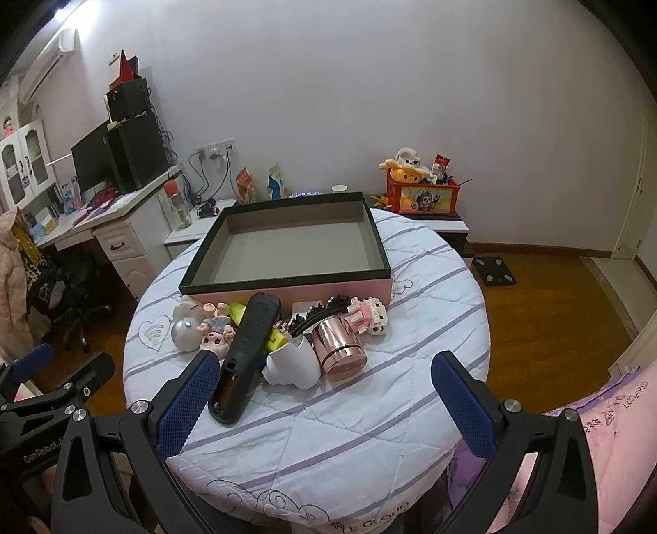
Of pixel (421,184) and the empty tray near (295,242), the one with the larger depth is pixel (421,184).
Along the camera's viewing axis, the remote near (246,357) is ten inches out.
The real-world distance between the rose-gold tin near (343,350) and the empty tray near (295,242) is approximately ten inches.
The distance from the camera to pixel (296,187) is fifty-two inches.
The rose-gold tin near (343,350) is at a depth of ten inches.
